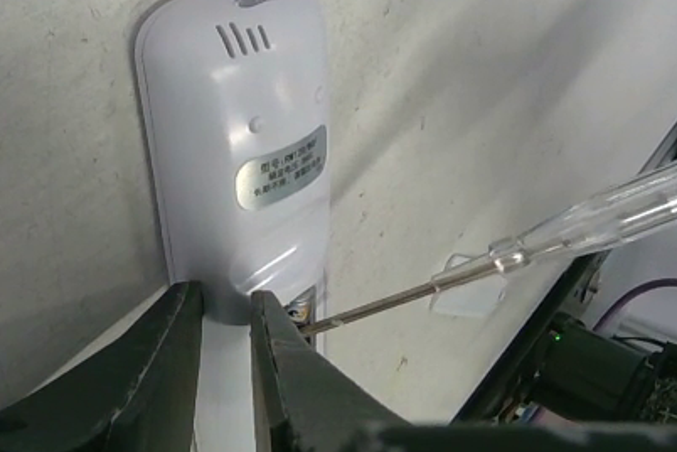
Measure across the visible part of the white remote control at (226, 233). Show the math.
Actual span ≈ 4.1 cm
Endpoints: (164, 243), (329, 217)
Apparent span = √((329 - 164)² + (243 - 217)²) = 167 px
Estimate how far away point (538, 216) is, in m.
0.36
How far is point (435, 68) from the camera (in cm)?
21.5
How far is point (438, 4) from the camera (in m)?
0.20
